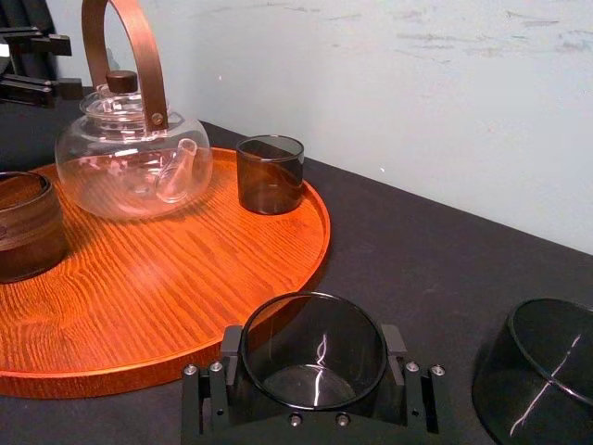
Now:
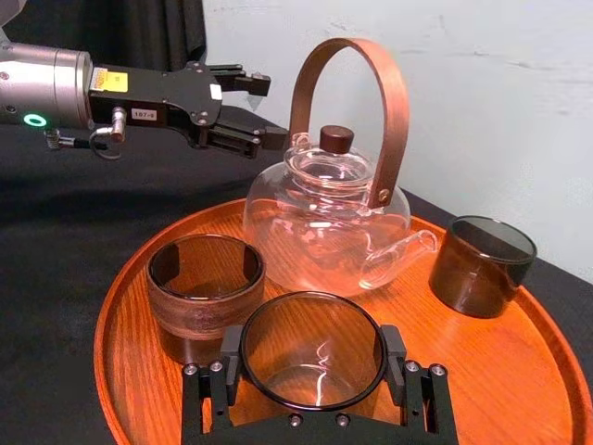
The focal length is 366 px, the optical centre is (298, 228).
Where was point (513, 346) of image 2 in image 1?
[296, 227]
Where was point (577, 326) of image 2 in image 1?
[355, 209]
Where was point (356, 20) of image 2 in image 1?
out of view
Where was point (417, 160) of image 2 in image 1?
[250, 108]
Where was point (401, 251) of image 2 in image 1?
[181, 162]
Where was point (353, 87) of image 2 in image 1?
[188, 50]
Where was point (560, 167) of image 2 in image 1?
[343, 91]
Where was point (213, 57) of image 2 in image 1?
hidden
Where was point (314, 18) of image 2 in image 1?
out of view
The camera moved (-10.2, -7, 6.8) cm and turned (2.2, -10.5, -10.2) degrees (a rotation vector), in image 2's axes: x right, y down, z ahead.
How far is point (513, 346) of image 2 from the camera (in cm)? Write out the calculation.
In image 1: (296, 227)
Lens distortion: small
Corrected for the turn = (296, 227) rotated by (-2.2, 10.5, 10.2) degrees = (362, 247)
Shift in x = 362 − 513 = -151 px
Pixels from centre = 362 − 298 = 64 px
Depth = (focal length × move right − pixels from centre × move ahead) ÷ shift = (366 × (-10.2) − 64 × 6.8) ÷ (-151) = (-3733.2 − 435.2) ÷ (-151) = -4168.4 ÷ (-151) = 27.6 cm
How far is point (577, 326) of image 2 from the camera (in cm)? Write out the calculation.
In image 1: (355, 209)
Lens distortion: small
Corrected for the turn = (355, 209) rotated by (-2.2, 10.5, 10.2) degrees = (427, 240)
Shift in x = 427 − 577 = -150 px
Pixels from centre = 427 − 298 = 129 px
Depth = (focal length × move right − pixels from centre × move ahead) ÷ shift = (366 × (-10.2) − 129 × 6.8) ÷ (-150) = (-3733.2 − 877.2) ÷ (-150) = -4610.4 ÷ (-150) = 30.7 cm
